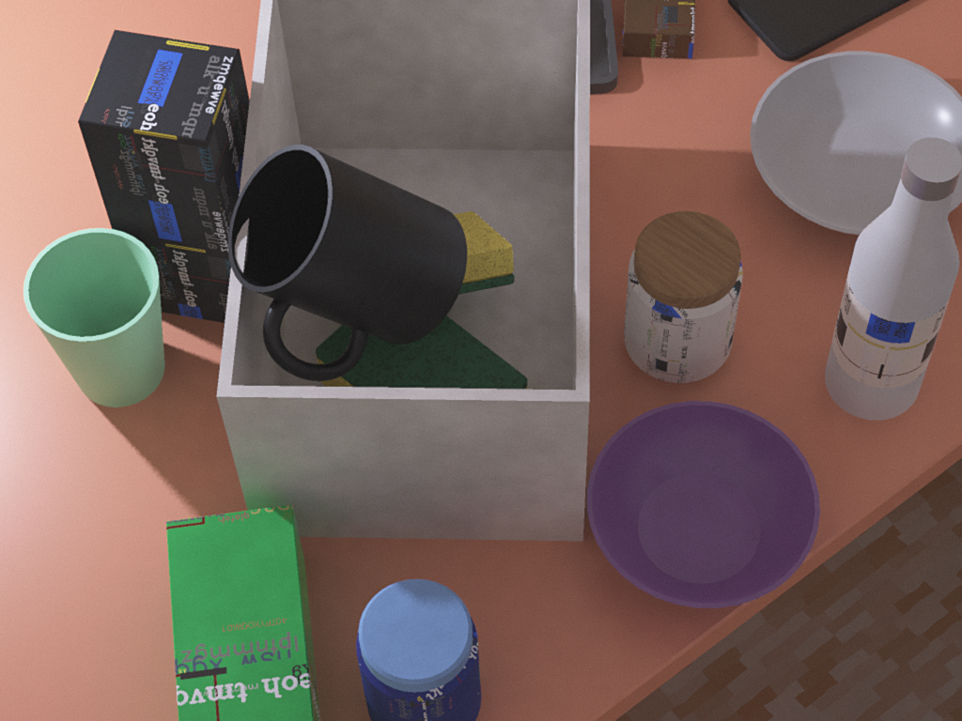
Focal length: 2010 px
Measured from the camera, the farther of the box located at 171,159 and the bowl located at 849,133 is the bowl.
A string stretched from the spot at 889,176 to the spot at 882,92 would measure 0.06 metres.
In camera coordinates, the mug located at 356,260 has a depth of 1.09 metres.
